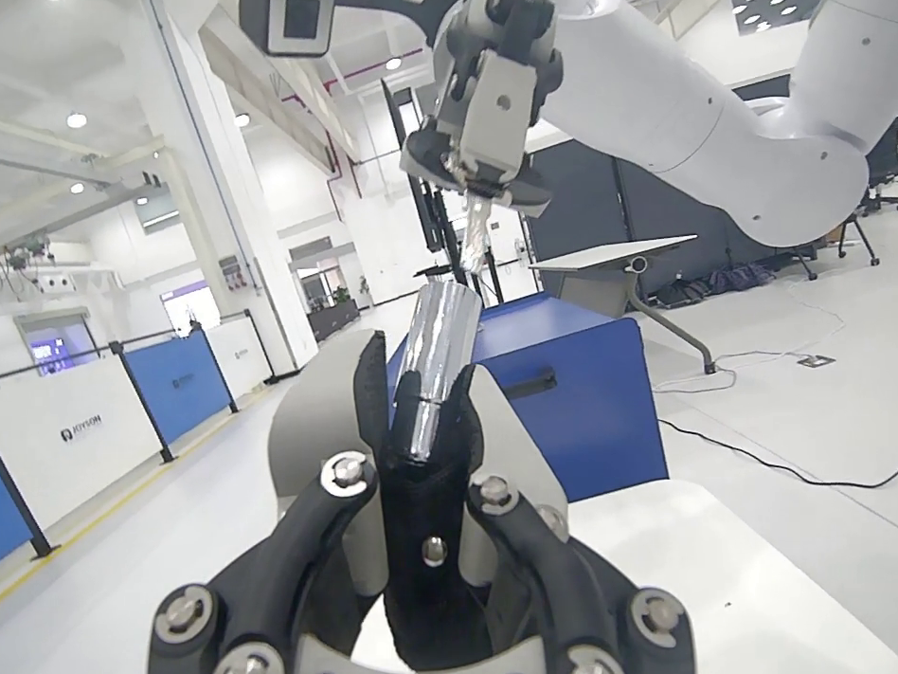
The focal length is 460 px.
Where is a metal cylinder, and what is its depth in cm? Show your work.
Pixel: (437, 355)
Opposite edges: (411, 458), (456, 283)
Apparent size = √((456 − 411)² + (458 − 283)²) = 181 px
True size ≈ 5.0 cm
Depth = focal length × true size / apparent size = 460 × 5.0 / 181 = 12.7 cm
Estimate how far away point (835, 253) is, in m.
3.63
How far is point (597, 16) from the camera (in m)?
0.28
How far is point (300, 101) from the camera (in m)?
6.82
